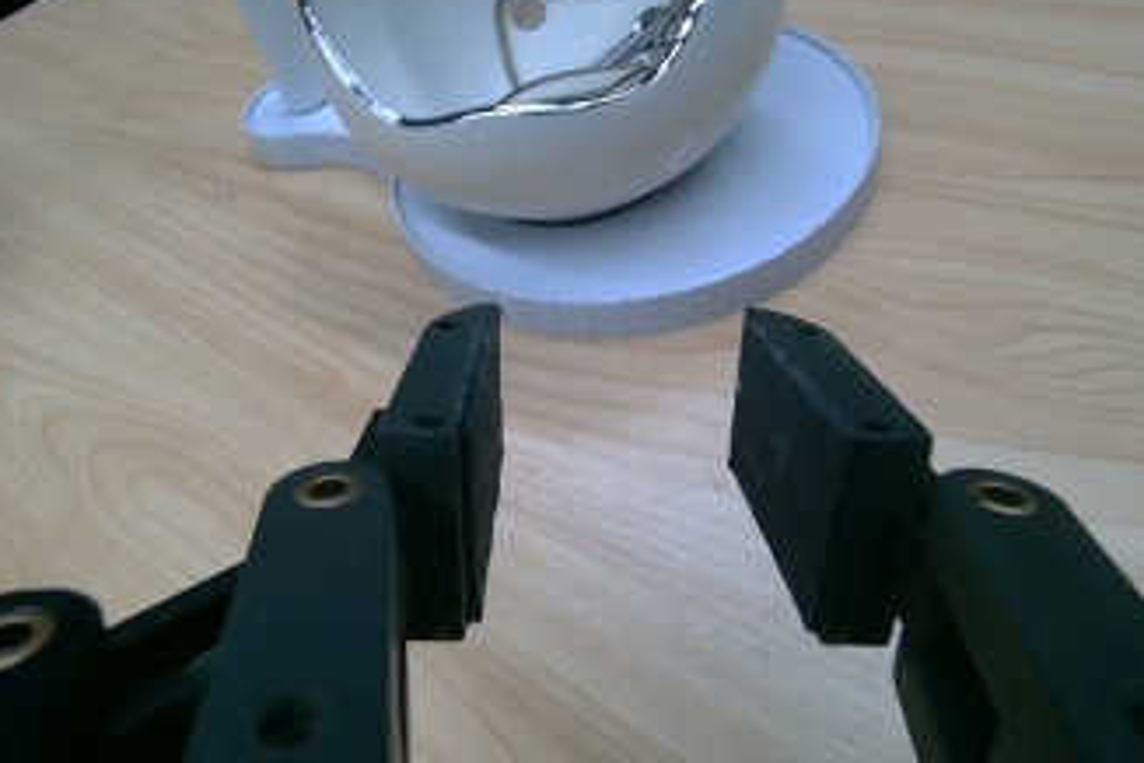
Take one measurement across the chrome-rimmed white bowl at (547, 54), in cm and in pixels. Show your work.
True size: about 11.4 cm
Edge pixels: (323, 71), (760, 71)
Size in the image = 760 - 323 = 437 px
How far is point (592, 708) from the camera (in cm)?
16.0
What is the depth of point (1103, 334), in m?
0.194
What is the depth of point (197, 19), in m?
0.445
